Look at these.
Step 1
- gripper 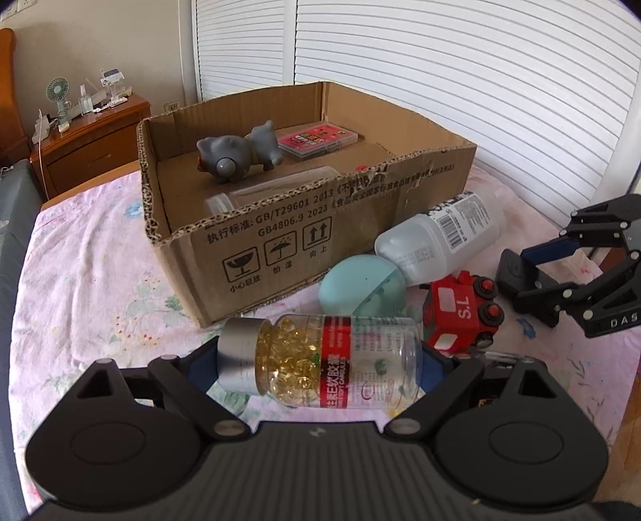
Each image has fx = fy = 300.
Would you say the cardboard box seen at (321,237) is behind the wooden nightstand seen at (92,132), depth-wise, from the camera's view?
nope
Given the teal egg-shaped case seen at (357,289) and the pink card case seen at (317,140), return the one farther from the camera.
the pink card case
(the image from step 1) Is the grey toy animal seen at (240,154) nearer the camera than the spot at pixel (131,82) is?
yep
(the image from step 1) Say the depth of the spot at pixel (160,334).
about 0.173 m
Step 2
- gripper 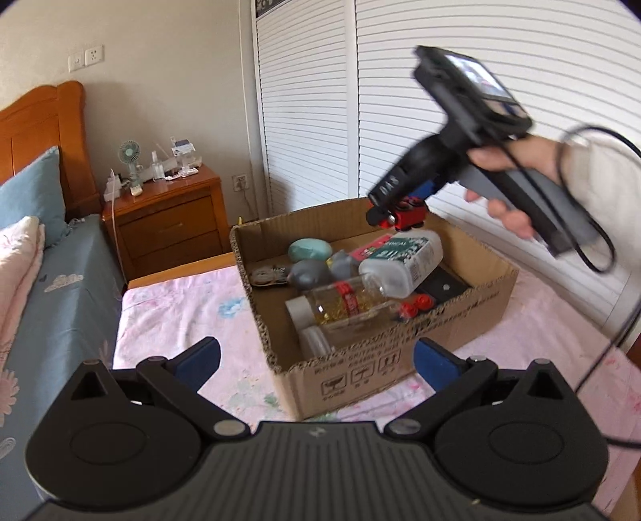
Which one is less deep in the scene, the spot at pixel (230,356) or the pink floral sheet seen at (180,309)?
the spot at pixel (230,356)
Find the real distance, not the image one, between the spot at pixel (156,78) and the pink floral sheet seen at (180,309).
about 1.259 m
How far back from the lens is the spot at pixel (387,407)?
about 0.236 m
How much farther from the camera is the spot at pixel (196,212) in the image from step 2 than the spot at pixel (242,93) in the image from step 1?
0.750 m
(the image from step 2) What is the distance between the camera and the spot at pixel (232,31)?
about 1.076 m
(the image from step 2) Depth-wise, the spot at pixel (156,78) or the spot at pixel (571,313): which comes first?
the spot at pixel (571,313)
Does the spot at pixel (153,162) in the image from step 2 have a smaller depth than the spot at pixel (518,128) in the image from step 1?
nope
